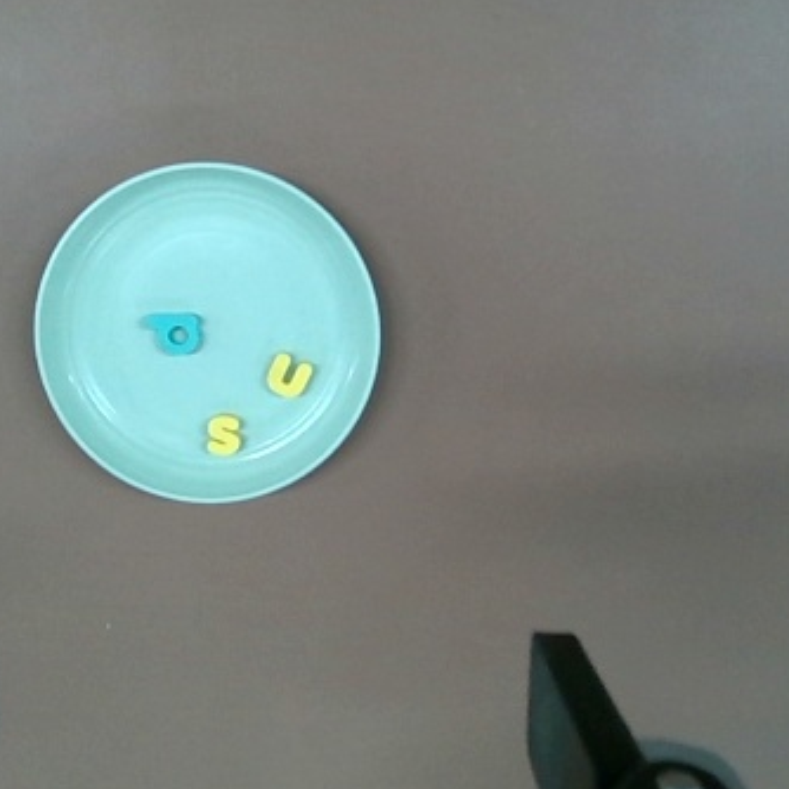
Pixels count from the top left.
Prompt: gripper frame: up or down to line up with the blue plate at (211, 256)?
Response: Up.

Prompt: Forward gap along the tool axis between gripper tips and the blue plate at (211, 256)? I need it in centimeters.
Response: Roughly 38.7 cm.

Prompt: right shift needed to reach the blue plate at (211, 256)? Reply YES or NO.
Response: NO

